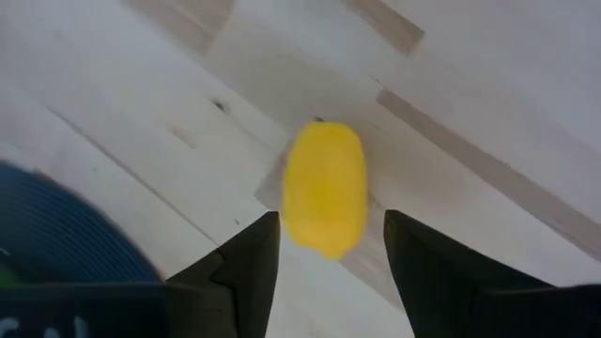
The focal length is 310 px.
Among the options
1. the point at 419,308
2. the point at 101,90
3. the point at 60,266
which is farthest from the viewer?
the point at 60,266

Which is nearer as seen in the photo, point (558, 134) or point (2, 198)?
point (558, 134)

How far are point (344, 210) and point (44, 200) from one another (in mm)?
229

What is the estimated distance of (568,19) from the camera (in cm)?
15.1

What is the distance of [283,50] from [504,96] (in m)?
0.125

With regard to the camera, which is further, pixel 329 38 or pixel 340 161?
pixel 329 38

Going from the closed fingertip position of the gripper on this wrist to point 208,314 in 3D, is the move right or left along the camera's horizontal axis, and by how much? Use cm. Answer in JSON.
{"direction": "left", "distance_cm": 2.5}

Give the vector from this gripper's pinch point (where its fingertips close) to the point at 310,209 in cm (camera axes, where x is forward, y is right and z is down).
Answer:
(4.1, -0.7, -0.1)

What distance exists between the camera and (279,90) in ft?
0.603

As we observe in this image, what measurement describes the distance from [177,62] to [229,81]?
0.126ft

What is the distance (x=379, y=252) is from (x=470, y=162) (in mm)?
73

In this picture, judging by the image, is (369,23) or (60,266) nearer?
(369,23)

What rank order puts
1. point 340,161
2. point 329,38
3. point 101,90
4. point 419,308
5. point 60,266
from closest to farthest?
point 419,308 → point 340,161 → point 329,38 → point 101,90 → point 60,266

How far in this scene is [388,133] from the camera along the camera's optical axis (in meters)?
0.175

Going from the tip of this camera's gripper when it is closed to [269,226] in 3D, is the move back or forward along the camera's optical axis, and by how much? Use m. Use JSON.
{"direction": "back", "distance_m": 0.019}

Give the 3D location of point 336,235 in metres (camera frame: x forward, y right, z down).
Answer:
(0.152, 0.017, 0.031)

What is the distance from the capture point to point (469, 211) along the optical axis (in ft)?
0.563

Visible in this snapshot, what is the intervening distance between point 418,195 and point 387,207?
0.019 meters

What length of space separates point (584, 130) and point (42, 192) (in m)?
0.351

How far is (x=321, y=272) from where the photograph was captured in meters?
0.193

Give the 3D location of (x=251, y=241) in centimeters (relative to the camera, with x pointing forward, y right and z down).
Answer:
(8.0, -1.4, 1.8)

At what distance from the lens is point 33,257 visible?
0.236 m

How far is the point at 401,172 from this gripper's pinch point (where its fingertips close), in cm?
8.3

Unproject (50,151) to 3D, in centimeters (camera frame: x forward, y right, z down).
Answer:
(22.3, -18.8, -1.5)

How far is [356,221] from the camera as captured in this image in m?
0.154

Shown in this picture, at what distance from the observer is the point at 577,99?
0.507 feet

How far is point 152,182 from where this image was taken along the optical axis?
20.9 centimetres
